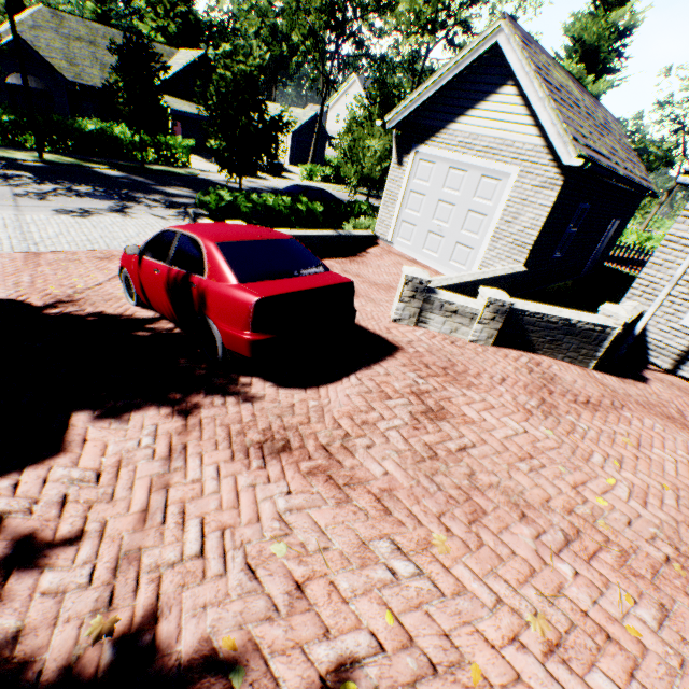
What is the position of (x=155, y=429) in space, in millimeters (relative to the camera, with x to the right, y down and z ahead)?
(-1879, 840, 3426)

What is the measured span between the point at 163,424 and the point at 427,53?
46.0 m

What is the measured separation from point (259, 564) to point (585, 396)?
5171mm

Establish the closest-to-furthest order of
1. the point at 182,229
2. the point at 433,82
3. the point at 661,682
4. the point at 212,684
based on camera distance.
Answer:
1. the point at 212,684
2. the point at 661,682
3. the point at 182,229
4. the point at 433,82

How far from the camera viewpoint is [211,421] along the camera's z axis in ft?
11.7

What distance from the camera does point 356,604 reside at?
2.28 meters

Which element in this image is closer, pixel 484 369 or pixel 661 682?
pixel 661 682

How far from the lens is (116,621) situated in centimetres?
196

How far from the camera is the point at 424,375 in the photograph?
4.82 m

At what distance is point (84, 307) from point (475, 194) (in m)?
9.61

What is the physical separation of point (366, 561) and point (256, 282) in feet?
9.89

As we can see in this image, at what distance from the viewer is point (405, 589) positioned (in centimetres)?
242

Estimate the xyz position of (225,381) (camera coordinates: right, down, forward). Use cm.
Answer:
(-145, 45, 420)

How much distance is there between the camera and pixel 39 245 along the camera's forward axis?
9453 mm

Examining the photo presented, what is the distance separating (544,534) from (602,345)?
4505mm

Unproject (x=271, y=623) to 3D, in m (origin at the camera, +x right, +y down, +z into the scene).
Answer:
(-0.44, 1.70, 2.10)

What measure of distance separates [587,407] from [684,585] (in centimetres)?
246

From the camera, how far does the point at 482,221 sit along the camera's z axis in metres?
9.59

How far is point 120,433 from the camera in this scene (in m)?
3.35

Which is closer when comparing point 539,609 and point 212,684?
point 212,684

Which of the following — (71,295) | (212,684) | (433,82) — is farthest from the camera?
(433,82)

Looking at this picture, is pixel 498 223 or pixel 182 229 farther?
pixel 498 223

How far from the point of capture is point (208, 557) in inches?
93.5
